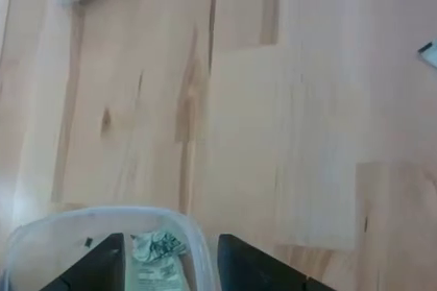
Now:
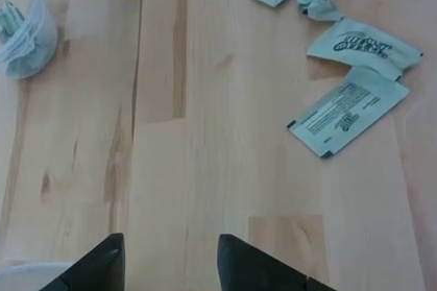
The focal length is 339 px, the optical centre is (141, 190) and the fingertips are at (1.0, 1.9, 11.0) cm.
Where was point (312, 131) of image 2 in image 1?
out of view
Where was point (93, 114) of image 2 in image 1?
[161, 40]
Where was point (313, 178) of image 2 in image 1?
out of view
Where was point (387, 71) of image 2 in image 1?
out of view
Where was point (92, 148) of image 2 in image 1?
[160, 81]
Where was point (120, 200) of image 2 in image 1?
[195, 140]
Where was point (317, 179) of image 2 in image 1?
out of view
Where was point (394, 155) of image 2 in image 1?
out of view
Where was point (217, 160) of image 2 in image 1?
[318, 94]
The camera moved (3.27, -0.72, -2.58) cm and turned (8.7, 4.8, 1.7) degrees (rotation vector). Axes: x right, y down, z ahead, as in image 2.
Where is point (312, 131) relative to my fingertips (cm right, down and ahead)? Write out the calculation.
In image 1: out of view, so can't triangulate
Estimated depth ≈ 21.5 cm
Right of the camera ≈ 11.0 cm
Down from the camera ≈ -3.7 cm
Offset = (right, down, depth) − fingertips = (11.0, -3.7, 21.5) − (1.0, 1.9, 11.0) = (10.0, -5.6, 10.5) cm
Between the fingers? no
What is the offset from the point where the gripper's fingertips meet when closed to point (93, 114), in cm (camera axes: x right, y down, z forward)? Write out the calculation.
In image 1: (161, 40)
Lens distortion: small
With the camera's turn undone = (161, 40) rotated by (-8.7, -4.8, -1.7) degrees = (129, 98)
Parallax in x = 129 − 93 = 36 px
Pixels from centre = 129 − 141 = -12 px
Depth = (focal length × move right − pixels from centre × move ahead) ÷ parallax = (339 × 3.27 − (-12) × (-2.58)) ÷ 36 = (1108.53 − 30.96) ÷ 36 = 1077.57 ÷ 36 = 29.9 cm
Right of the camera = (x − centre x) × depth ÷ focal length = (93 − 141) × 29.9 ÷ 339 = -4.2 cm
Down from the camera = (y − centre y) × depth ÷ focal length = (114 − 190) × 29.9 ÷ 339 = -6.7 cm
Offset = (right, down, depth) − fingertips = (-4.2, -6.7, 29.9) − (1.0, 1.9, 11.0) = (-5.2, -8.6, 18.9) cm
Between the fingers? no
